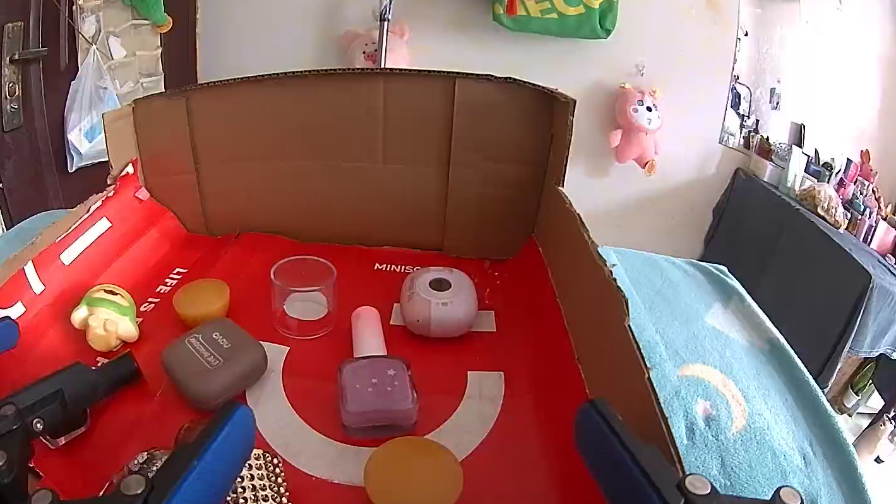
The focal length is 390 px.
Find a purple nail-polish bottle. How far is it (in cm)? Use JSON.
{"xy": [379, 402], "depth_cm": 16.0}
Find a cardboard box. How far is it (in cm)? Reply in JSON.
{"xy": [424, 160], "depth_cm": 26.1}
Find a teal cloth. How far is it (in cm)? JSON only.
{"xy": [691, 313], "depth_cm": 26.4}
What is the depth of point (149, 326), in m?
0.21
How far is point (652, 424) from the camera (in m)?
0.10
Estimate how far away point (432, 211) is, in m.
0.28
